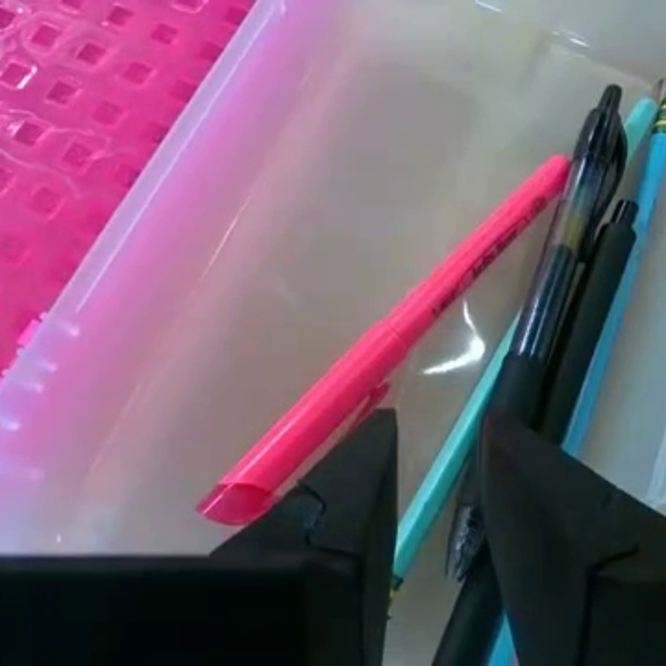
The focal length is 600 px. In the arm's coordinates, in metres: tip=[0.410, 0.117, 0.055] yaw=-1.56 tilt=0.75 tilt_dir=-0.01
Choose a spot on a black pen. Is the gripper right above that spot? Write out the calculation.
Black pen: at (561, 241)
Spot straight below the gripper: (429, 481)
Gap right in the image ~ 0.037 m
Gap up in the image ~ 0.064 m
Image right, in the arm's axes = (cos(yaw), sin(yaw)) = (cos(-1.56), sin(-1.56)) = (0.011, -1.000)
Image up, in the arm's axes = (-sin(yaw), cos(yaw)) = (1.000, 0.011)
Move = gap right * image right + gap up * image up = 0.037 * (0.011, -1.000) + 0.064 * (1.000, 0.011) = (0.064, -0.036) m
Target = tip + move = (0.410, 0.117) + (0.064, -0.036) = (0.474, 0.081) m
Distance to move = sqrt(0.064**2 + (-0.036)**2) = 0.073 m
Lined up (within 0.02 m)? 0.073 >= 0.02, so no
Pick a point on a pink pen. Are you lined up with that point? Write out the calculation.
Pink pen: at (407, 333)
Spot straight below the gripper: (429, 481)
Gap right in the image ~ -0.006 m
Gap up in the image ~ 0.037 m
Image right, in the arm's axes = (cos(yaw), sin(yaw)) = (cos(-1.56), sin(-1.56)) = (0.011, -1.000)
Image up, in the arm's axes = (-sin(yaw), cos(yaw)) = (1.000, 0.011)
Move = gap right * image right + gap up * image up = -0.006 * (0.011, -1.000) + 0.037 * (1.000, 0.011) = (0.037, 0.006) m
Target = tip + move = (0.410, 0.117) + (0.037, 0.006) = (0.447, 0.123) m
Distance to move = sqrt(0.037**2 + 0.006**2) = 0.037 m
Lined up (within 0.02 m)? 0.037 >= 0.02, so no
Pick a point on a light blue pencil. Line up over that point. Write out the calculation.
Light blue pencil: at (635, 241)
Spot straight below the gripper: (429, 481)
Gap right in the image ~ 0.059 m
Gap up in the image ~ 0.064 m
Image right, in the arm's axes = (cos(yaw), sin(yaw)) = (cos(-1.56), sin(-1.56)) = (0.011, -1.000)
Image up, in the arm's axes = (-sin(yaw), cos(yaw)) = (1.000, 0.011)
Move = gap right * image right + gap up * image up = 0.059 * (0.011, -1.000) + 0.064 * (1.000, 0.011) = (0.065, -0.058) m
Target = tip + move = (0.410, 0.117) + (0.065, -0.058) = (0.475, 0.059) m
Distance to move = sqrt(0.065**2 + (-0.058)**2) = 0.087 m
Lined up before the move (within 0.02 m)? 0.087 >= 0.02, so no
